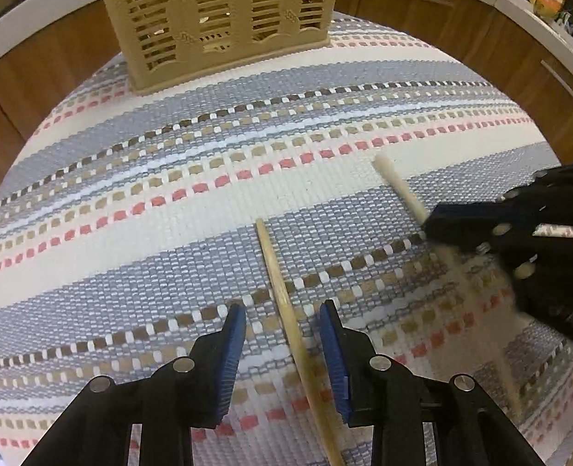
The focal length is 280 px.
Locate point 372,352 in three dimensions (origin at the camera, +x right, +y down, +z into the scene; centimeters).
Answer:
(2.7, 3.8, 8.1)

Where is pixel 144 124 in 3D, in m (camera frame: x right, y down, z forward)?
(-0.102, -0.079, 0.176)

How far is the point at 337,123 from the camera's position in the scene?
0.182 m

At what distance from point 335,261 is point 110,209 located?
0.135 m

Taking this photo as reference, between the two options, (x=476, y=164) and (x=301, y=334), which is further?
(x=476, y=164)

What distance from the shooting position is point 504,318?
13.4 centimetres

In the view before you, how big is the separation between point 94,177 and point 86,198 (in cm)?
1.7

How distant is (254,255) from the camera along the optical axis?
0.466 ft

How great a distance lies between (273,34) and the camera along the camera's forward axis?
193 millimetres

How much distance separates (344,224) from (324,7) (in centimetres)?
19.3

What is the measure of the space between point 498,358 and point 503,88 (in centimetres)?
82.2

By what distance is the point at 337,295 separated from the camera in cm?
13.6

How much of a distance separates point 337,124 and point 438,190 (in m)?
0.081

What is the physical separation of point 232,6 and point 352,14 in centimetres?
37.3

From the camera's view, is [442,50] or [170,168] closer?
[170,168]

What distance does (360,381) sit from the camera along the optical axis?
2.74 inches

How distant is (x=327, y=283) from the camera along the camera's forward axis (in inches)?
5.44

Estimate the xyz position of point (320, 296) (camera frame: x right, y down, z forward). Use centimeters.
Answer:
(1.7, 3.1, 13.6)

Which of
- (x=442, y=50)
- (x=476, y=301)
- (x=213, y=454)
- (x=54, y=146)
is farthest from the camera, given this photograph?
(x=442, y=50)

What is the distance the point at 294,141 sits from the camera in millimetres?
173

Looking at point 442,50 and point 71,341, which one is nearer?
point 71,341

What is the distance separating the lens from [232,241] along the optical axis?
144 millimetres

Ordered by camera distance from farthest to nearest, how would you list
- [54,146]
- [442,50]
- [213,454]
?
1. [442,50]
2. [54,146]
3. [213,454]
